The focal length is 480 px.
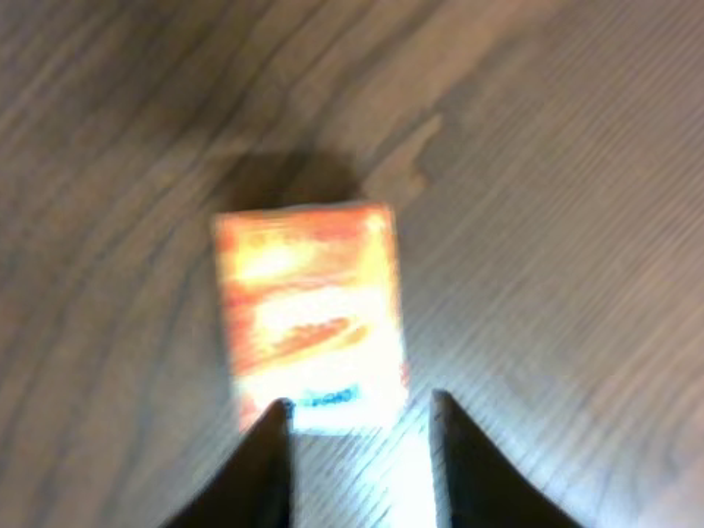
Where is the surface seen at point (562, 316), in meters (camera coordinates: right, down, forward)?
(0.088, 0.022, 0.199)

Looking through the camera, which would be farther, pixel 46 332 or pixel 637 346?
pixel 637 346

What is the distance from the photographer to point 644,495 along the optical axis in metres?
0.218

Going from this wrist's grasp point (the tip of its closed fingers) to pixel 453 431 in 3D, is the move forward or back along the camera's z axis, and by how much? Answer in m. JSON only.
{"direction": "back", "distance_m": 0.018}

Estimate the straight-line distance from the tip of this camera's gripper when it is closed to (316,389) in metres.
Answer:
0.043

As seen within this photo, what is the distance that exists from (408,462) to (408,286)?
0.075 metres

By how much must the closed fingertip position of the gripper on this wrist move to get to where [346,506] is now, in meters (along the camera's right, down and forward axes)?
(-0.002, 0.067, 0.103)

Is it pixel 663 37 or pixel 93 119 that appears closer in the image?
pixel 93 119

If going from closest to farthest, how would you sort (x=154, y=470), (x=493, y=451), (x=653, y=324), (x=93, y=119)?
1. (x=493, y=451)
2. (x=93, y=119)
3. (x=154, y=470)
4. (x=653, y=324)

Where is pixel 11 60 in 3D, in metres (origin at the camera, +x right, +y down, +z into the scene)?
(-0.114, -0.068, 0.157)

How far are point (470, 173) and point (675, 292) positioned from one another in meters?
0.107

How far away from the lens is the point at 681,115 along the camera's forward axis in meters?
0.194

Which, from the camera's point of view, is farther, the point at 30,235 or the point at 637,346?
the point at 637,346

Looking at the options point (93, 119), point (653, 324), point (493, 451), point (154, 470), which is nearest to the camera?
point (493, 451)

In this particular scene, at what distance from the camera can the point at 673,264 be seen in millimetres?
203

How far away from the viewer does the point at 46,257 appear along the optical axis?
168 millimetres

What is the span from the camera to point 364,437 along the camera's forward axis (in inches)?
7.69

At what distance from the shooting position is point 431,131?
0.181 meters

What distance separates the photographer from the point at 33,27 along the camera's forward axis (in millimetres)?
157

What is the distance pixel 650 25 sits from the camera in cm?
18.7

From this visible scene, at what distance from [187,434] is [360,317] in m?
0.098

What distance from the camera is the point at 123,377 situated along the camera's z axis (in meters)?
0.178

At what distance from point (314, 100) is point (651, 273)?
15.8cm

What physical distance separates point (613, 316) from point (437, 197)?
0.307ft

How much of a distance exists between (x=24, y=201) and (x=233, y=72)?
86mm

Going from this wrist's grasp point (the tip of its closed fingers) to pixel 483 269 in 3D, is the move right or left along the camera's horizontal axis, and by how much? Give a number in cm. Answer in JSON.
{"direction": "right", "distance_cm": 5.3}

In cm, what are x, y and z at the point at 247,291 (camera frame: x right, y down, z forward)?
(-2.9, 0.8, 13.3)
